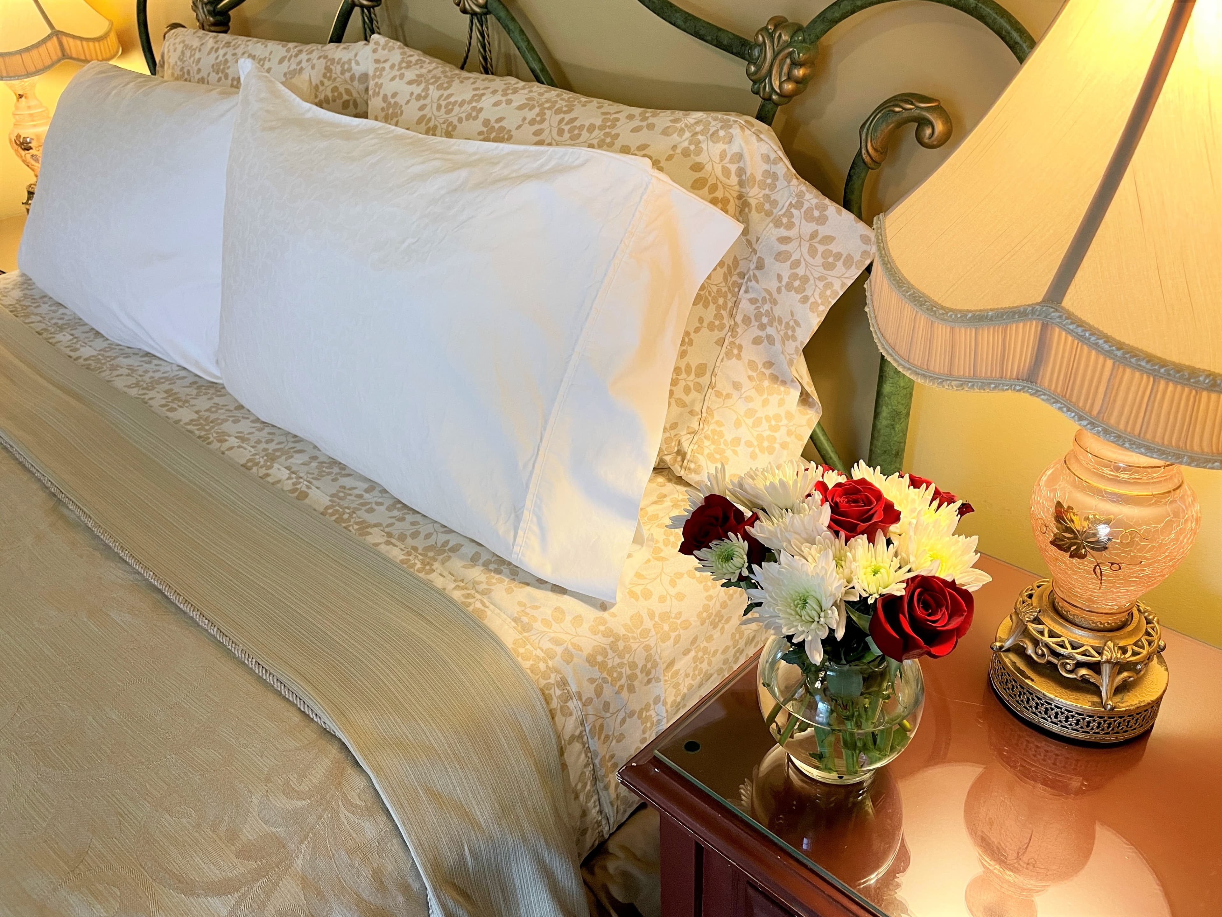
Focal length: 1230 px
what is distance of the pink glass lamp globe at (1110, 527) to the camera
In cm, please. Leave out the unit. 100.8
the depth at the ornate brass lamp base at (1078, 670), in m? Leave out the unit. 1.072
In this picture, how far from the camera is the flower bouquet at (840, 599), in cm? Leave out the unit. 92.3
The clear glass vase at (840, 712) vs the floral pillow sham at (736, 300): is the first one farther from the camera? no
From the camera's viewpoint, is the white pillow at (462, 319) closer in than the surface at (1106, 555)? no
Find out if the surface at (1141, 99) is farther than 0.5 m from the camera yes
